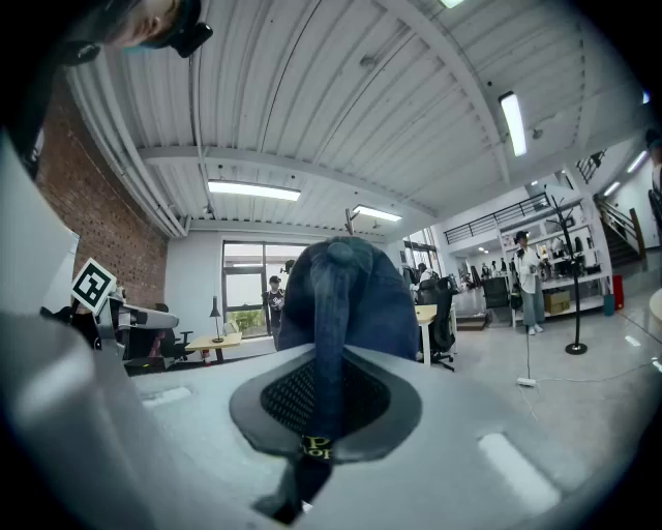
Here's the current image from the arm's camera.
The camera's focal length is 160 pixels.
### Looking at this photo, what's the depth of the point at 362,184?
7.5ft

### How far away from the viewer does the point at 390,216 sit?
9.7ft

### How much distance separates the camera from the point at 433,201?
10.0ft

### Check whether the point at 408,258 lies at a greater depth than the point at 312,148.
yes

